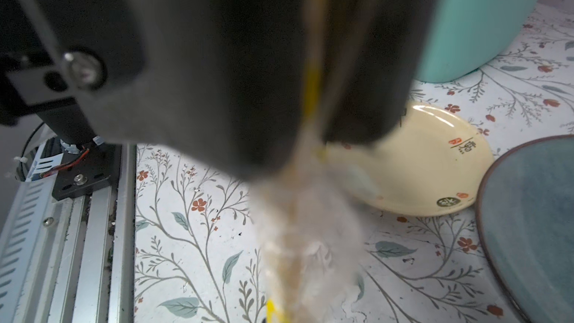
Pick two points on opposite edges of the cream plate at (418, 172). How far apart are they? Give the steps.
Actual span ≈ 14.1 cm
Opposite edges: (356, 197), (479, 133)
Span in the image = √((479 − 356)² + (197 − 133)²) = 139 px
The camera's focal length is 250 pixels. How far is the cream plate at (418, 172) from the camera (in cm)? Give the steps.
Distance from the camera = focal length × actual span / span in the image = 250 × 14.1 / 139 = 25.4 cm
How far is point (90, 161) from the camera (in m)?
0.31
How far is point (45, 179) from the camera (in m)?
0.31
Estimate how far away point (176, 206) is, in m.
0.26
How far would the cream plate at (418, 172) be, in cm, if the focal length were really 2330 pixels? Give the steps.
Distance from the camera = focal length × actual span / span in the image = 2330 × 14.1 / 139 = 236.4 cm
